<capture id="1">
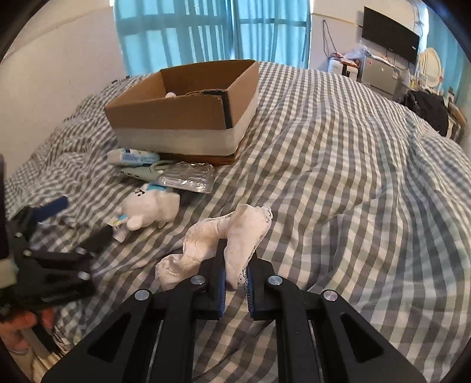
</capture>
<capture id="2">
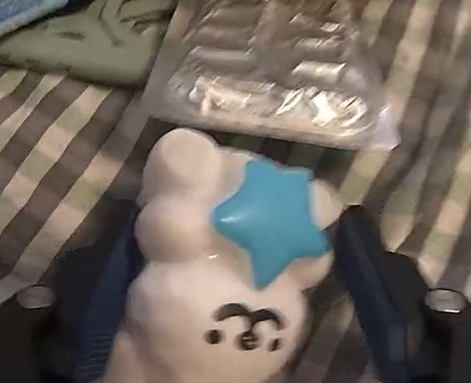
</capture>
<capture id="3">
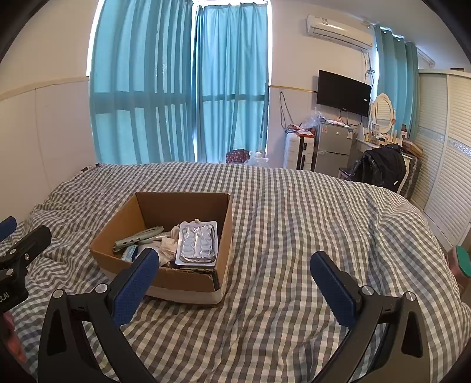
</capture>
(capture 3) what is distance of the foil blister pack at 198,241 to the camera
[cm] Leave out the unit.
28.9
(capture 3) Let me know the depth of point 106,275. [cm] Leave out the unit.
23.7
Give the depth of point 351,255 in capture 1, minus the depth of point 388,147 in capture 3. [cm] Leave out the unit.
-85.3
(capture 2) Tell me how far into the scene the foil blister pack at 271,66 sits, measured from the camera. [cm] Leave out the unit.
11.8
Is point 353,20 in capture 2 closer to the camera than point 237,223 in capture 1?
No.
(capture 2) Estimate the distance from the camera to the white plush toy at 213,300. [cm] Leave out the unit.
9.1
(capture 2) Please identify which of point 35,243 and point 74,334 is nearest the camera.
point 74,334
